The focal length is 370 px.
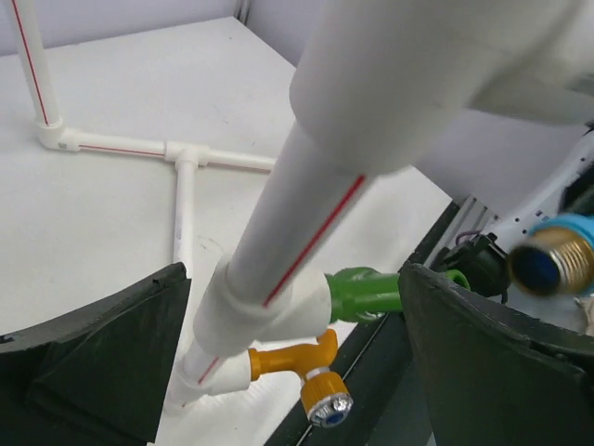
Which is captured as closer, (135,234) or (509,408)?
(509,408)

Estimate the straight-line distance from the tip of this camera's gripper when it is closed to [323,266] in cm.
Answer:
41.3

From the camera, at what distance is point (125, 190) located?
20.12 inches

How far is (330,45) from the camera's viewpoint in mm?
68

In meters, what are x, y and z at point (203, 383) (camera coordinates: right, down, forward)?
(-0.067, 0.109, 0.257)

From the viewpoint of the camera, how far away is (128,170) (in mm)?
530

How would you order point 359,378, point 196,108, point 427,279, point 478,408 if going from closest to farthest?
point 478,408, point 427,279, point 359,378, point 196,108

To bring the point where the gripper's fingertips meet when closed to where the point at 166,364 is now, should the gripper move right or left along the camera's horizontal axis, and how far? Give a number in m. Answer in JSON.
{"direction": "left", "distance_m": 0.043}

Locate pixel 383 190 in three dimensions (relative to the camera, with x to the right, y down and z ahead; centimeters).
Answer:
(16.4, -7.3, 70.3)

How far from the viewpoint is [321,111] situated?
0.245 ft

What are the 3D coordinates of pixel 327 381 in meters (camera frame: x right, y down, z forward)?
(0.023, 0.124, 0.295)

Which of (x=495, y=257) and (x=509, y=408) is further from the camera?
(x=495, y=257)

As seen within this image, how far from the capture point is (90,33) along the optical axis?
0.638 meters

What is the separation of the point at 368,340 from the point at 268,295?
16.35 inches

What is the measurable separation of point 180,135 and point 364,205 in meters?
0.339

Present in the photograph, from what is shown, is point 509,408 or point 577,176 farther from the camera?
point 577,176

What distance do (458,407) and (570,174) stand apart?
1.553ft

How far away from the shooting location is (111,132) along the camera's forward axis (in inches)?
21.76

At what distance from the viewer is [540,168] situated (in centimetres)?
69.0

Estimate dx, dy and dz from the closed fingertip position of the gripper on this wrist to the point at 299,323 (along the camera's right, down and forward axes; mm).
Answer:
(2, 28, 24)

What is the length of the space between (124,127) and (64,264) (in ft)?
0.799

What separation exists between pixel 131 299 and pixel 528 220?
1.643ft

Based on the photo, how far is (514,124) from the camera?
2.212ft

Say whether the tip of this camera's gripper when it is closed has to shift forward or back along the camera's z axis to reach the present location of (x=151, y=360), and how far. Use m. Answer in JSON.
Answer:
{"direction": "back", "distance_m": 0.039}

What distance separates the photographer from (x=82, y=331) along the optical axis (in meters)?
0.078

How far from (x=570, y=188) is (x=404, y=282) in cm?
42.0

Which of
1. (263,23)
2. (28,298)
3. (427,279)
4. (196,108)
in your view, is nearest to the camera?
(427,279)
